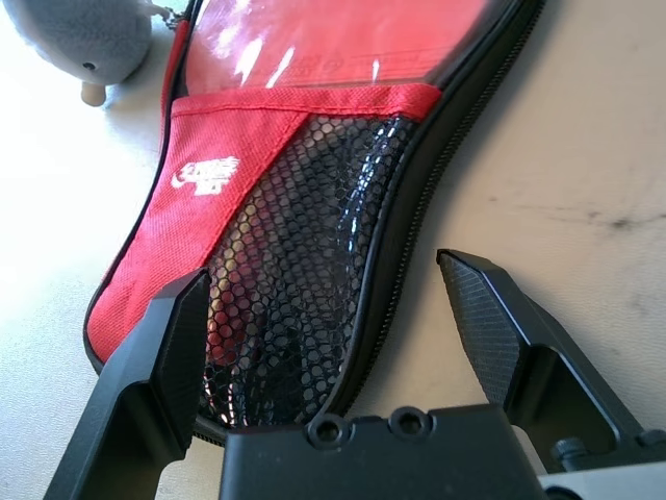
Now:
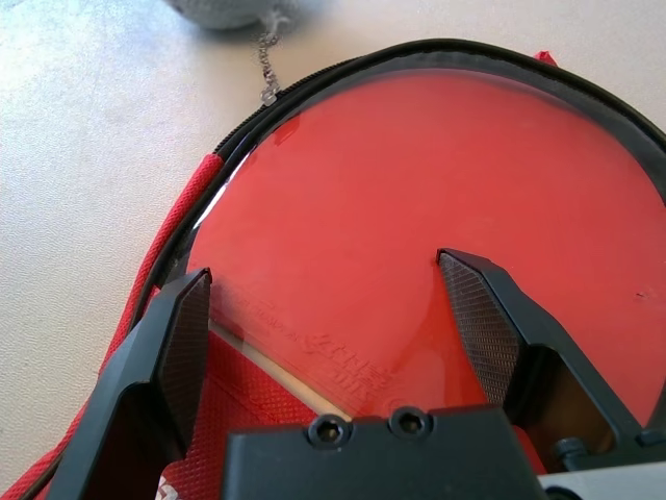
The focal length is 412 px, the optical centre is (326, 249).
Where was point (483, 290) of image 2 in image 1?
on the gripper
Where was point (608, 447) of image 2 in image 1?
on the gripper
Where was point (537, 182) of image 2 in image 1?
out of view
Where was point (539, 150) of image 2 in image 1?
out of view
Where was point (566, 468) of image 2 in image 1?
on the gripper
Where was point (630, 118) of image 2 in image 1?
out of view
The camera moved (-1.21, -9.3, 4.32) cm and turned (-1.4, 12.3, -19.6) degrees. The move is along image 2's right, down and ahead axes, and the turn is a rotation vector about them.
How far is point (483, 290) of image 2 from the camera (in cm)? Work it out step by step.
In image 1: it moves with the camera, so can't triangulate
Depth by eye ≈ 9.9 cm
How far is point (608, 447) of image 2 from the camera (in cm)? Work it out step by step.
In image 1: it moves with the camera, so can't triangulate
Depth by eye ≈ 6.4 cm
